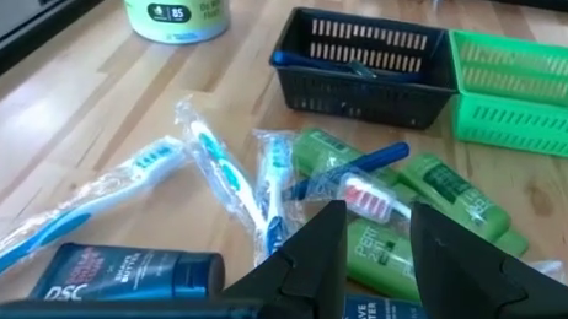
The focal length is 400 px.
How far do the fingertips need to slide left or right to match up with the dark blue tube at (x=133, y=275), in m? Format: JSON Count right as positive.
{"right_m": -0.124}
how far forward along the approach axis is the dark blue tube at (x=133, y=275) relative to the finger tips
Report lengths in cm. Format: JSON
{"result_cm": 8.1}
